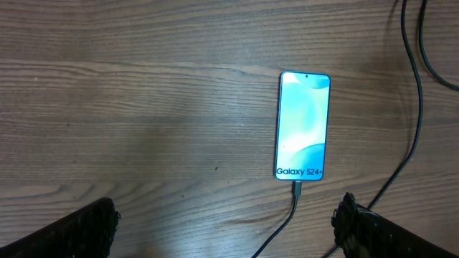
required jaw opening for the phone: 7.4cm
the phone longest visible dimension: 15.7cm
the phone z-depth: 33.4cm
